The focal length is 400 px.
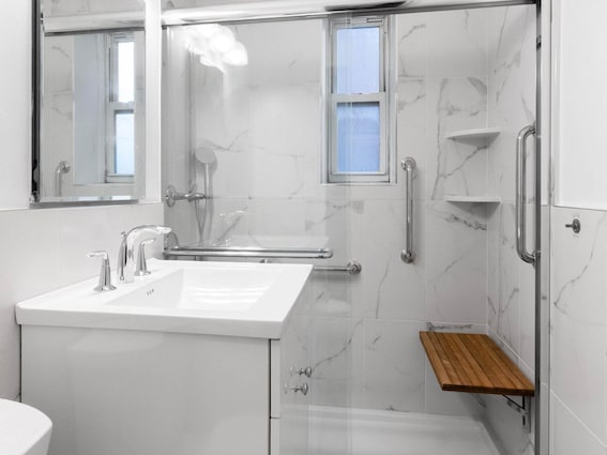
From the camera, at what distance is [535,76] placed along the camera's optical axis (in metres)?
1.46

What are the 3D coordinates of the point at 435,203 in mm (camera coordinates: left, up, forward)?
(-663, 119, 2063)

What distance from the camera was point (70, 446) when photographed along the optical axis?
77 centimetres

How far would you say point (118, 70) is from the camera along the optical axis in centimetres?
123

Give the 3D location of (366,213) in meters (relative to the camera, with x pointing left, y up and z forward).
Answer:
(-0.32, 0.07, 2.09)

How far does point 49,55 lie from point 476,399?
2.25 metres

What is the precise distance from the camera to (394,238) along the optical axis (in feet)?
6.82

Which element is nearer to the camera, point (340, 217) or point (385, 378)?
point (340, 217)

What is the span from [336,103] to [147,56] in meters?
0.72

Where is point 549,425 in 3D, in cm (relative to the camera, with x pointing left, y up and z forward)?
(-85, -68, 142)

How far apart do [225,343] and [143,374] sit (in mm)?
172

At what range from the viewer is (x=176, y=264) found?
1.35 m

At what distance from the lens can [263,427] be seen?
0.73 m

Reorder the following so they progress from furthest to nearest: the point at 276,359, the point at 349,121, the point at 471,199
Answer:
the point at 471,199, the point at 349,121, the point at 276,359

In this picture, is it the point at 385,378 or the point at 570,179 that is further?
the point at 385,378

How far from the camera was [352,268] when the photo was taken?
1.74 meters

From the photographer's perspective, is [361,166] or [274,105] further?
[361,166]

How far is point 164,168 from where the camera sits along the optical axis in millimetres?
1557

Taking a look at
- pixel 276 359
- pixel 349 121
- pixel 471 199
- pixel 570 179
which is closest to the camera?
pixel 276 359

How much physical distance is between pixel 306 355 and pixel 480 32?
1.80 m

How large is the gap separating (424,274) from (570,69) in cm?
111

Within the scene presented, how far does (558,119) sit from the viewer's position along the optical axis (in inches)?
53.3

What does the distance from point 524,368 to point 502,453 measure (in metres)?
0.48
